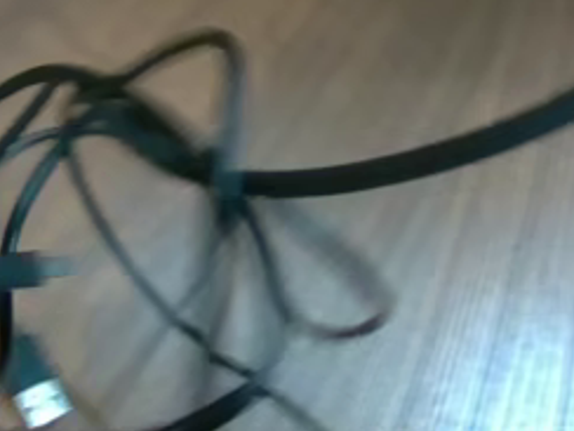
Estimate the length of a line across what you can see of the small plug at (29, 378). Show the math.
Physical size ~ 3.0 cm
Edges: (12, 346), (52, 421)
Size in pixels = sqrt((52 - 12)**2 + (421 - 346)**2) = 85 px
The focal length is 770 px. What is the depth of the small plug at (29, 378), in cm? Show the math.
Distance = focal length * physical size / size in pixels = 770 * 3.0 / 85 = 27.2 cm
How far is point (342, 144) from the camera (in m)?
0.38
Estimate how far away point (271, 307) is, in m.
0.32
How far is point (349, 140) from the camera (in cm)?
38.8
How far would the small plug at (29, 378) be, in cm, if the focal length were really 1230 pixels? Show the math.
Distance = focal length * physical size / size in pixels = 1230 * 3.0 / 85 = 43.4 cm
